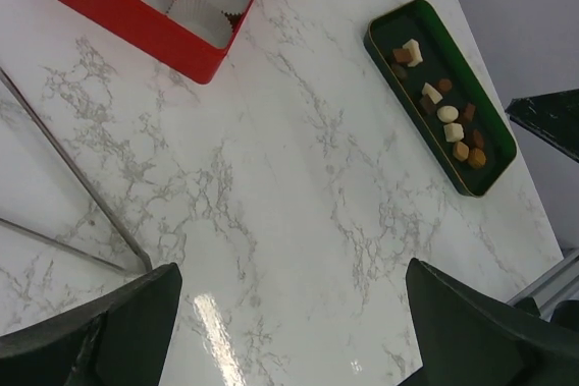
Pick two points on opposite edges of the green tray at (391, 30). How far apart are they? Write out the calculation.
Actual span ~ 31.6 cm
Opposite edges: (389, 12), (496, 179)
Apparent span = sqrt((496 - 389)**2 + (179 - 12)**2) = 198 px
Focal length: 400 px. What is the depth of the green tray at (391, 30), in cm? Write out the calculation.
Depth = focal length * actual span / apparent span = 400 * 31.6 / 198 = 63.8 cm
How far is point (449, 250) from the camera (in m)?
0.586
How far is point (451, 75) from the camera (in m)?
0.675
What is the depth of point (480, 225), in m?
0.633
